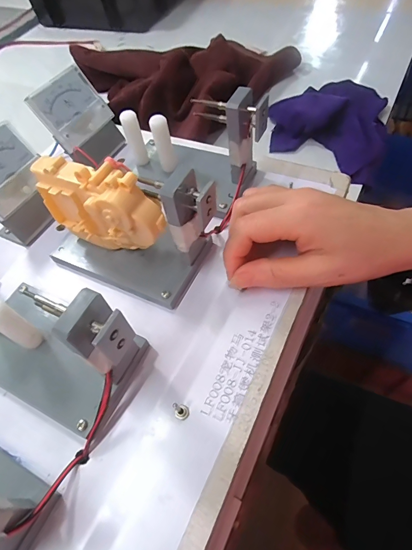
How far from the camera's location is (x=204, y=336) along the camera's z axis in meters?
0.241

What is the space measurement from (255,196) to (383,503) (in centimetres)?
39.6

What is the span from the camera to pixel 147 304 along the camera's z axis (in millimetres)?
260

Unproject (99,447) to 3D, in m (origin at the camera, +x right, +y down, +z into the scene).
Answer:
(-0.065, 0.104, 0.208)

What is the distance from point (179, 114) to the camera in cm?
49.7

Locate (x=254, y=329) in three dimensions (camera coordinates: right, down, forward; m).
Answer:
(0.034, 0.038, 0.240)

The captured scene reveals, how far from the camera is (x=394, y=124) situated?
4.507 ft

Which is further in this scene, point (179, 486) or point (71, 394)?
point (71, 394)

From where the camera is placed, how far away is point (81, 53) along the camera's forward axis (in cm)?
55.5

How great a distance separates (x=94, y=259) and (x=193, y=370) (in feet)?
0.406

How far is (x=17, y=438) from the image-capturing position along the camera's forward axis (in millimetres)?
217

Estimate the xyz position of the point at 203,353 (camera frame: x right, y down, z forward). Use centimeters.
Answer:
(-0.2, 5.3, 23.4)

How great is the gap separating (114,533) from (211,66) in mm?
553

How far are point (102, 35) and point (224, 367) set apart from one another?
77.3cm

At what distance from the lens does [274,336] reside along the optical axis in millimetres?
235

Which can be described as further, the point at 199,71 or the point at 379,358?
the point at 379,358

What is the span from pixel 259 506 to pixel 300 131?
734 millimetres

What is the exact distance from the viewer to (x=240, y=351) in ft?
0.760

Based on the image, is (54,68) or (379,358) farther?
(379,358)

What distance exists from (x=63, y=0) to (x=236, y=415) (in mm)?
881

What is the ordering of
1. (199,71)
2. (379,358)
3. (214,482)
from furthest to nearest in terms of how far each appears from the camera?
(379,358)
(199,71)
(214,482)

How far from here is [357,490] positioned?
416 millimetres

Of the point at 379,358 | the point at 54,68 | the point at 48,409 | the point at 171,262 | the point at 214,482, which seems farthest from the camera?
the point at 379,358
